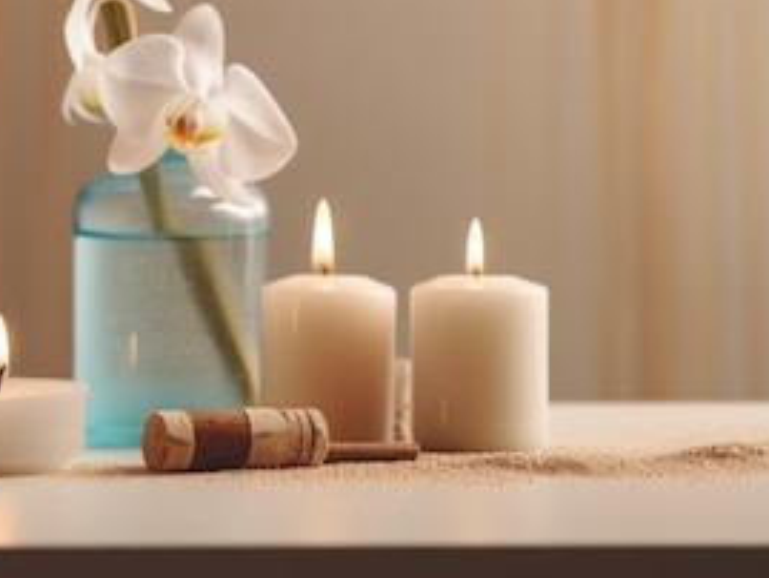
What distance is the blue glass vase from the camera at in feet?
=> 4.6 ft
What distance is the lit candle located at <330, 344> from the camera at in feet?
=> 4.5 ft
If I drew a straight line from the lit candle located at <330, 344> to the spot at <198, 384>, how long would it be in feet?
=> 0.2 ft
